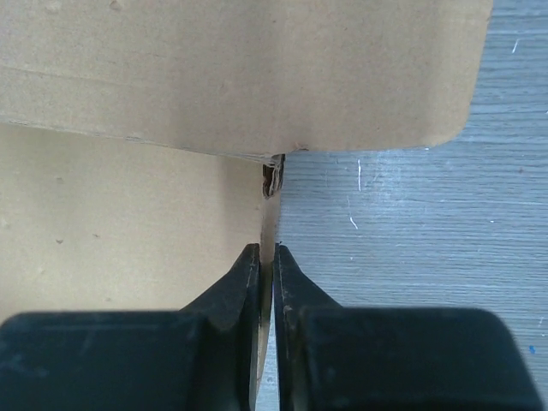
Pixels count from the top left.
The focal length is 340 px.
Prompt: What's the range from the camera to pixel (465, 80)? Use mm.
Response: Around 145 millimetres.

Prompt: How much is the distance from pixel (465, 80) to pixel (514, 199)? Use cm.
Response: Just about 6.9 centimetres.

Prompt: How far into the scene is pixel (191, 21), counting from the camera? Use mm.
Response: Looks like 139 millimetres.

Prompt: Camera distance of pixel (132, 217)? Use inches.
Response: It's about 7.1 inches away.

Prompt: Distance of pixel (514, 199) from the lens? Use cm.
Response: That's 16.9 centimetres.

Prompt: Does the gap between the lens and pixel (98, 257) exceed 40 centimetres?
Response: No.

